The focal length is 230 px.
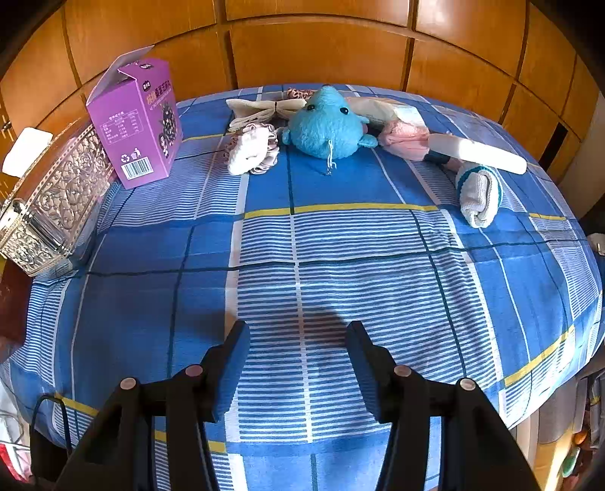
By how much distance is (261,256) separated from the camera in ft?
0.491

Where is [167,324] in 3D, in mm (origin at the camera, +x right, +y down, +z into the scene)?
(-79, 37, 124)

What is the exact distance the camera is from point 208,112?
0.296 meters

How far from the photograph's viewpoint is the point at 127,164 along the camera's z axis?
0.174 metres

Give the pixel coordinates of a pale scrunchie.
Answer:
(251, 149)

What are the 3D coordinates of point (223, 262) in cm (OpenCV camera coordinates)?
(-4.9, -0.1, 14.8)

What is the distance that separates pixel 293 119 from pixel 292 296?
0.166m

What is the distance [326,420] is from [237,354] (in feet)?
0.189

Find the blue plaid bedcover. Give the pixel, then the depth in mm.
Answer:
(303,242), 156 mm

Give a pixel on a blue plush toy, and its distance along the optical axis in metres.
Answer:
[327,123], 0.174 metres

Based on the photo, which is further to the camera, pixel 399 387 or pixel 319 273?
pixel 319 273

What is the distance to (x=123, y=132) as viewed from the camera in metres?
0.143

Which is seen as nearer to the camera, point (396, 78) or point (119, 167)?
point (119, 167)

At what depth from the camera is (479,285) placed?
133 mm

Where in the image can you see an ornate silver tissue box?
(56,204)

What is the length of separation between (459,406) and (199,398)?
86 mm

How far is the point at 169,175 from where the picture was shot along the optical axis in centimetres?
20.7

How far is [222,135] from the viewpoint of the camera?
9.79 inches

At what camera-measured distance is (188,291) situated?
136 mm

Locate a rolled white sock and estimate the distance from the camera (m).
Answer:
(480, 196), 0.139 m

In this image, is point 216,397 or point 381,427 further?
point 381,427

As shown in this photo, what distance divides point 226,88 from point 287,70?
135mm

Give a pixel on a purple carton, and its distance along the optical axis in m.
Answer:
(137, 121), 0.142 m
